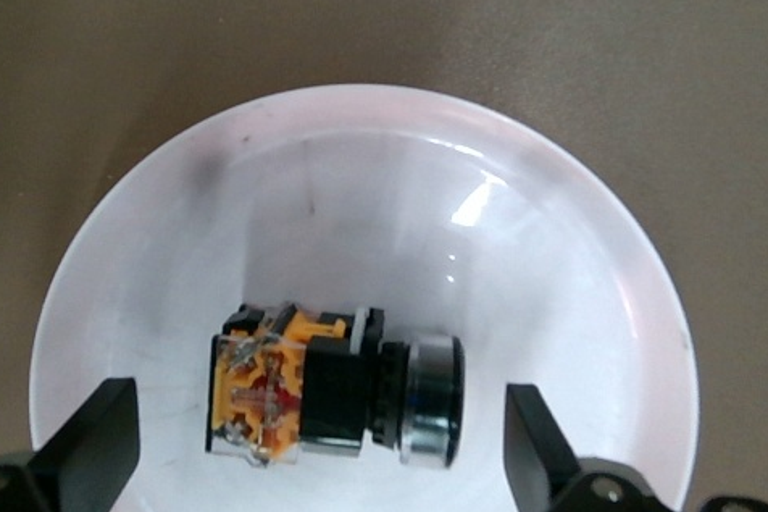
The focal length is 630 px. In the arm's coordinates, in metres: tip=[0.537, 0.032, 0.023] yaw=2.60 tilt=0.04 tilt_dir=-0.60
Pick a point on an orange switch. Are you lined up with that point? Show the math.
Orange switch: at (333, 402)
Going straight down, the gripper lands at: (327, 397)
Error right in the image: about 0.001 m
Error up in the image: about -0.002 m
Image right, in the arm's axes = (cos(yaw), sin(yaw)) = (cos(2.60), sin(2.60)) = (-0.857, 0.516)
Image up, in the arm's axes = (-sin(yaw), cos(yaw)) = (-0.516, -0.857)
Move = error right * image right + error up * image up = 0.001 * (-0.857, 0.516) + (-0.002) * (-0.516, -0.857) = (0.000, 0.002) m
Target = tip + move = (0.537, 0.032) + (0.000, 0.002) = (0.537, 0.034) m
Length of the move = sqrt(0.000^2 + 0.002^2) = 0.002 m
Lined up (within 0.02 m)? 0.002 < 0.02, so yes
